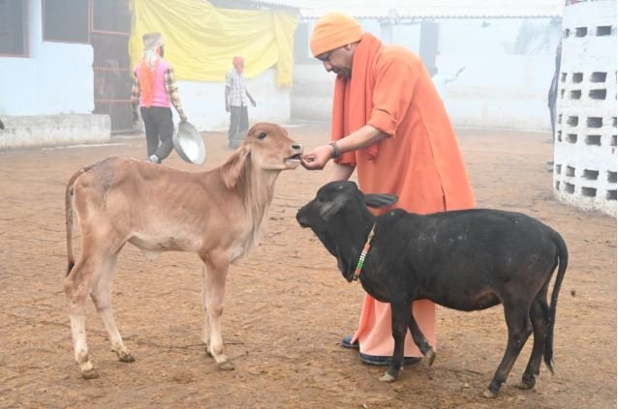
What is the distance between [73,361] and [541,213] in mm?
6765

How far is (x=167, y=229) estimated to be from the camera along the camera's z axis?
14.5 ft

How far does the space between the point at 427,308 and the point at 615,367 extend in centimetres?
113

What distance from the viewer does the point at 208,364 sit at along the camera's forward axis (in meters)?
4.55

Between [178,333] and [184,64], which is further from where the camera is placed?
[184,64]

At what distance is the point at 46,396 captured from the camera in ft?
13.1

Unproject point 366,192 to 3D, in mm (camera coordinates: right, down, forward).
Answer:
(334, -67, 4707)

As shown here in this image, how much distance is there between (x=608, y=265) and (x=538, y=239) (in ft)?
11.9

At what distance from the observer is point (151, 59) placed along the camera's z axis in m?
11.7

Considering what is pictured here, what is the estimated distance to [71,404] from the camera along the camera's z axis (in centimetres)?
391

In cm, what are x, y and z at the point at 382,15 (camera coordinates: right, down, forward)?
(252, -652, 2806)

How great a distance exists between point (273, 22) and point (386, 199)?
20250 mm

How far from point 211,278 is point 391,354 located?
3.65 ft

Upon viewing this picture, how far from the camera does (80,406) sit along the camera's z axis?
12.8 ft

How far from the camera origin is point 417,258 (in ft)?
13.6

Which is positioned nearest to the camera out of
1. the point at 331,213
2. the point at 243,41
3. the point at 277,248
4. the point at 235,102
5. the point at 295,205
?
the point at 331,213

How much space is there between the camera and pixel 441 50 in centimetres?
2798

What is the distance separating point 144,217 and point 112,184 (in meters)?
0.25

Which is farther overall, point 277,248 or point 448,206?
point 277,248

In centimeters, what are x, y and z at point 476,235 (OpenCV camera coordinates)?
(83, 15, 405)

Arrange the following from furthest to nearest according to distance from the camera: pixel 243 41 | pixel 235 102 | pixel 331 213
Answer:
pixel 243 41 → pixel 235 102 → pixel 331 213

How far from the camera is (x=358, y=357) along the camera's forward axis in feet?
15.7

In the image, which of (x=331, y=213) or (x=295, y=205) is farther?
(x=295, y=205)
